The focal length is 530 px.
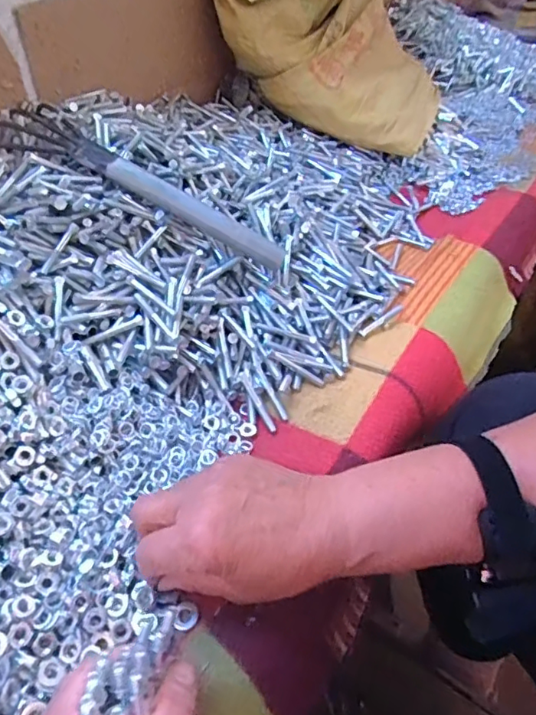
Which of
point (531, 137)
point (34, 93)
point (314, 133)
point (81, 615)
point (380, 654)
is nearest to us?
point (81, 615)

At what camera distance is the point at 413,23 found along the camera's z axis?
1167 mm

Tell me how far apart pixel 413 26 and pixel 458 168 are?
60.7 cm

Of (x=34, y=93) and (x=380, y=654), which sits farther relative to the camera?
(x=380, y=654)

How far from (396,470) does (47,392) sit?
254 millimetres

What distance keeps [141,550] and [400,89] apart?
2.602 ft

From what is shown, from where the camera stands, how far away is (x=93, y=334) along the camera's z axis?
435 millimetres

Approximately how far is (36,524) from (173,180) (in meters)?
0.34

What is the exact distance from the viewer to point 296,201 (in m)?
0.60

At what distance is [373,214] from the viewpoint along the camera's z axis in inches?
26.89

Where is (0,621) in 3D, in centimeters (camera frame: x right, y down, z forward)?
(-16.0, 15.6, 33.1)

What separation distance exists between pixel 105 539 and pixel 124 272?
216mm

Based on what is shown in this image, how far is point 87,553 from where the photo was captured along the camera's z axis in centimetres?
35.9

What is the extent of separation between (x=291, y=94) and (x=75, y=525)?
2.147 feet

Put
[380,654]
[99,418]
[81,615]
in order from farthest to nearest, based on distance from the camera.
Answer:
[380,654]
[99,418]
[81,615]

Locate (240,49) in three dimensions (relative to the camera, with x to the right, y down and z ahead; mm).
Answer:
(-40, -444, 725)

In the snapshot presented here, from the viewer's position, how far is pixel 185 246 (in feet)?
1.67

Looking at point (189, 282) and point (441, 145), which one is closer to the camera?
point (189, 282)

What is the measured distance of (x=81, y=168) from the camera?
47.9cm

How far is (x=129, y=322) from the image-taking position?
0.45m

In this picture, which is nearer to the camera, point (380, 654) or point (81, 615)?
point (81, 615)

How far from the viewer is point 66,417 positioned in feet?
1.29

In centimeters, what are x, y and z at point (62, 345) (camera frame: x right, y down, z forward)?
(-16.0, -1.0, 41.1)
